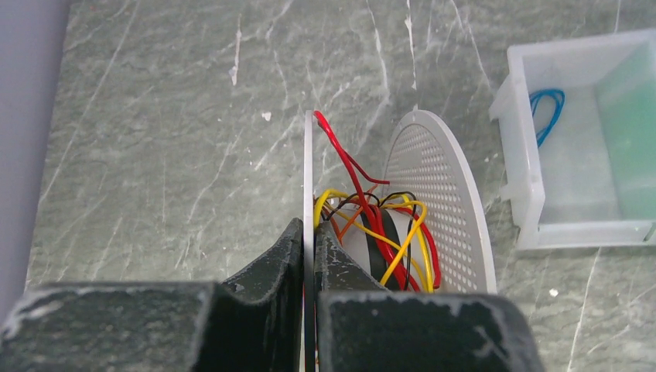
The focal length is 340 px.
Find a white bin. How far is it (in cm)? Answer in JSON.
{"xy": [565, 190], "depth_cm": 33.8}
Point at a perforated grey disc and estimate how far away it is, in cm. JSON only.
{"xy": [427, 167], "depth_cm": 17.1}
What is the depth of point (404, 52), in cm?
40.1
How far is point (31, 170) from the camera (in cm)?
46.5
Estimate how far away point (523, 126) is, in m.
0.284
